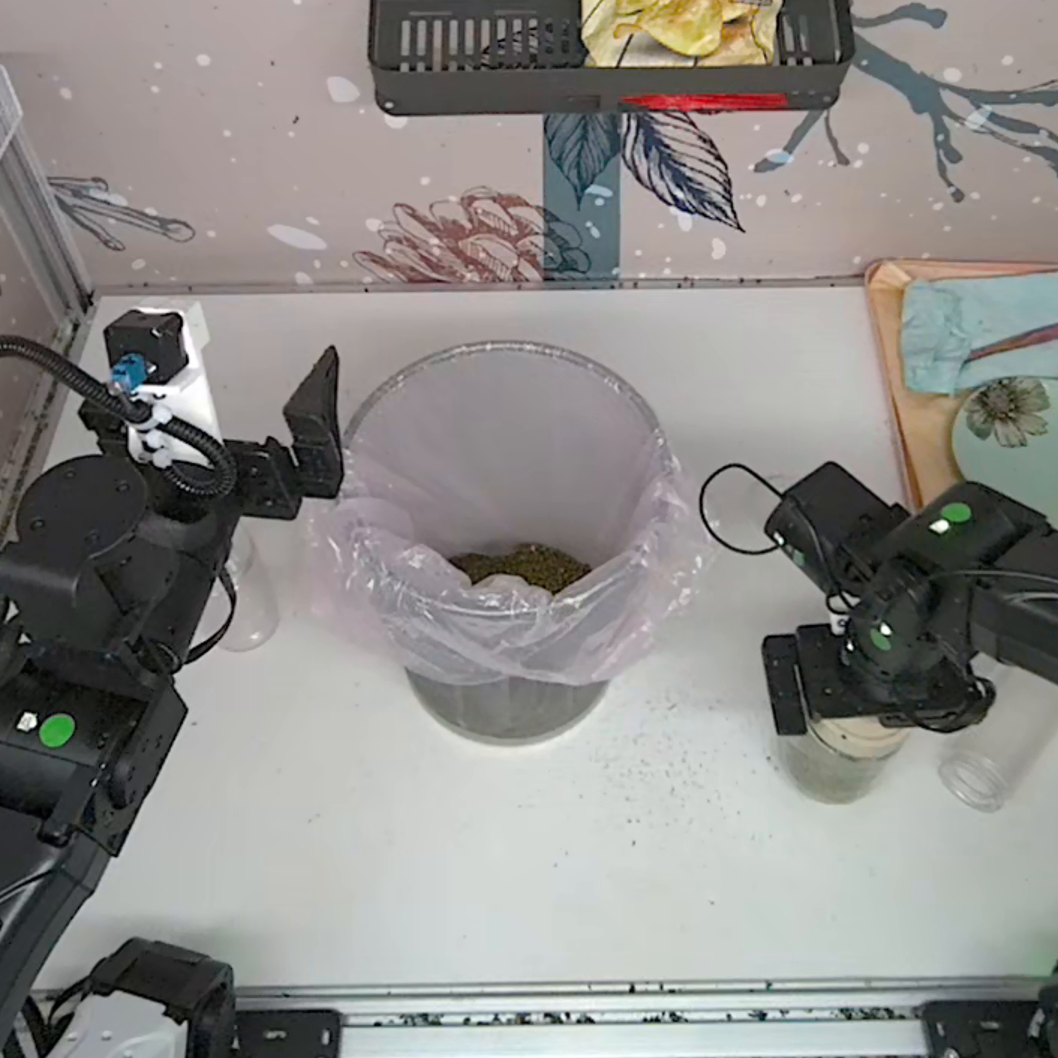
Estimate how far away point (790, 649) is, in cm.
76.3
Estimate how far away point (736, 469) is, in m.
0.71
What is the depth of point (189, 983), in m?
0.66
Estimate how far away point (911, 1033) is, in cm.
77.8
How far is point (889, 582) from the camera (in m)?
0.59
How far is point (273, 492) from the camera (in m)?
0.61
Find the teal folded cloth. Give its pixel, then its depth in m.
(965, 331), 1.187 m
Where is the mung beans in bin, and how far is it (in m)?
(538, 565), 0.990 m
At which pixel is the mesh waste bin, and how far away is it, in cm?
(499, 711), 84.7 cm
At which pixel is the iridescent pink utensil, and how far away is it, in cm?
(988, 349), 116.7 cm
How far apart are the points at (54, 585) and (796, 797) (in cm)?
62.7
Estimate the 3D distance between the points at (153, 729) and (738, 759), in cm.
53.6
